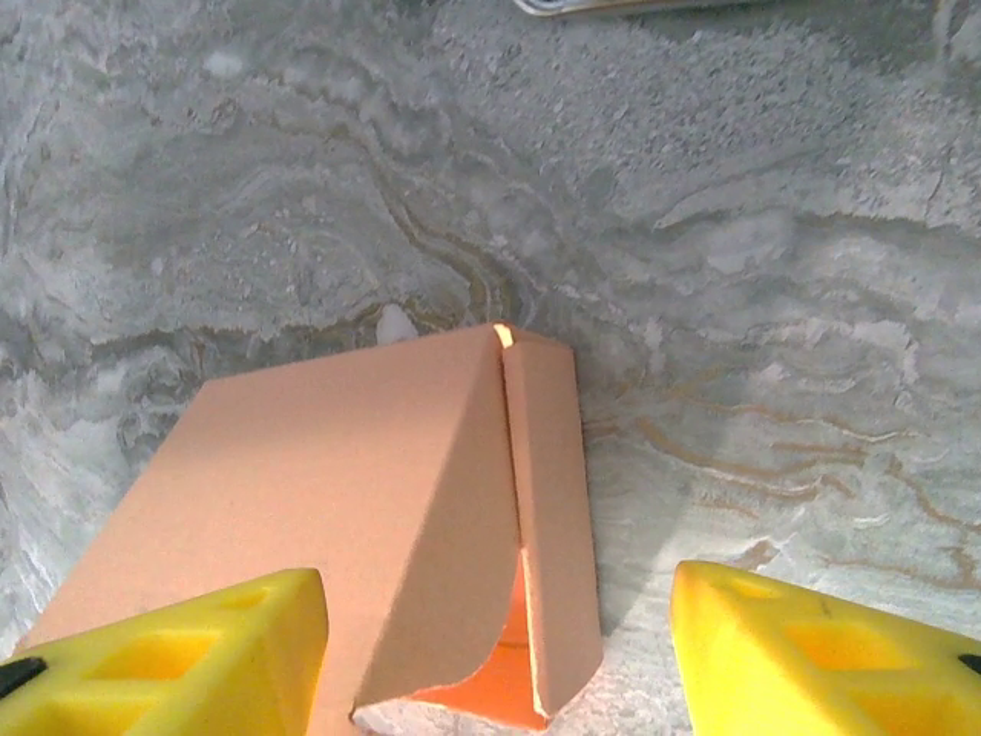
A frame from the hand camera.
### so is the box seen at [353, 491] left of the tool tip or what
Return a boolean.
True

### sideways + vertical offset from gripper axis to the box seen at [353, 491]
1.4 inches to the left and 0.9 inches down.

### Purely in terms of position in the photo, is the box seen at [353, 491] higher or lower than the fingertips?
Higher.

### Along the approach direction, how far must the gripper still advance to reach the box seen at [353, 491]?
About 2.2 inches.

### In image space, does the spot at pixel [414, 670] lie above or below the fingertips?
Below.

